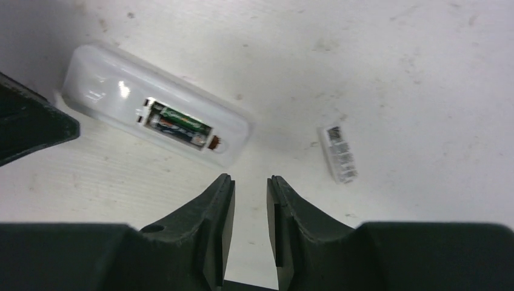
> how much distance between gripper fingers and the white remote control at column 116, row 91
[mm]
112 millimeters
